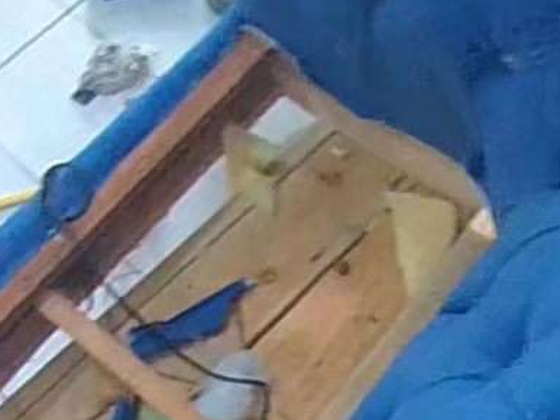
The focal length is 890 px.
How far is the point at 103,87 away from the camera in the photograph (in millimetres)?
1559

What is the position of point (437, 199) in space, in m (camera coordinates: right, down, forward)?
(0.223, -0.015, 1.278)

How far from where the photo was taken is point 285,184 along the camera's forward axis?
4.263 ft

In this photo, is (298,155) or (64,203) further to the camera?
(298,155)

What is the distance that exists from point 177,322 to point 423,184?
15.75 inches

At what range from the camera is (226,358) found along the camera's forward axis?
1.178 meters

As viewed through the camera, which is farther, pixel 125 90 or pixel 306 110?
pixel 125 90

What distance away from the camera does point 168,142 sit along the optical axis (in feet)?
4.063

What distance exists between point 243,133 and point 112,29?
45.7 cm

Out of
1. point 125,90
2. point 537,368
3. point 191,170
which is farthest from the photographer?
point 125,90

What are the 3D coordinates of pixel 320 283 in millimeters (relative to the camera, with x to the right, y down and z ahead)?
(56, 101, 1241)

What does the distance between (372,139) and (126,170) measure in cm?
36.0

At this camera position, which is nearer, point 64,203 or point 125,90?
point 64,203

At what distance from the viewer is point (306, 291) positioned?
123.7 cm

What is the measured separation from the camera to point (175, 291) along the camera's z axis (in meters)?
1.216

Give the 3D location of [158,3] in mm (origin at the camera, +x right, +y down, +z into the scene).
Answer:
(-222, -377, 1631)

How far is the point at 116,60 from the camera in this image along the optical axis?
1.585 m

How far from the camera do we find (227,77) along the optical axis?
49.91 inches

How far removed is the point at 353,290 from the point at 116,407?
1.165ft

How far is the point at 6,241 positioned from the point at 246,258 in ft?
1.075

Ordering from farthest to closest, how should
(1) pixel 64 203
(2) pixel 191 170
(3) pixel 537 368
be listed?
(2) pixel 191 170
(1) pixel 64 203
(3) pixel 537 368

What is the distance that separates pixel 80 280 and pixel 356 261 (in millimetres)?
379

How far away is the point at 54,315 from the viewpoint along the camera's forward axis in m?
1.127
